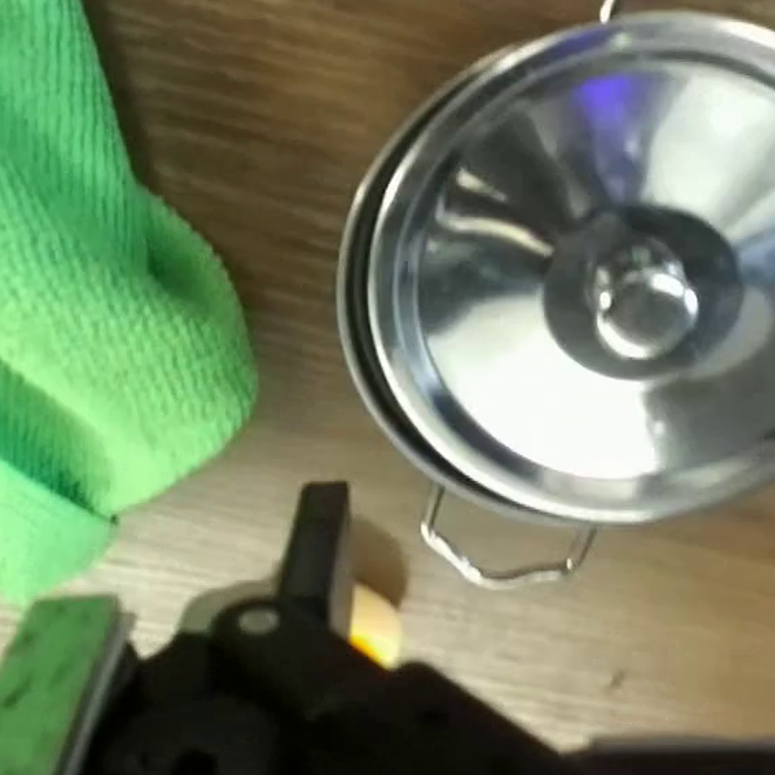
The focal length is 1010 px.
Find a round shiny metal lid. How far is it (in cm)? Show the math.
Location: (642, 271)
Edges: (576, 29), (714, 502)
Apparent span = √((714 − 576)² + (502 − 29)²) = 493 px
Real span ≈ 9.7 cm
Distance from the camera = focal length × real span ÷ apparent span = 1010 × 9.7 ÷ 493 = 19.9 cm
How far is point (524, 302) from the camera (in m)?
0.19
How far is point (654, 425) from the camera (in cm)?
20.3
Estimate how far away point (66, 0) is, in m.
0.18
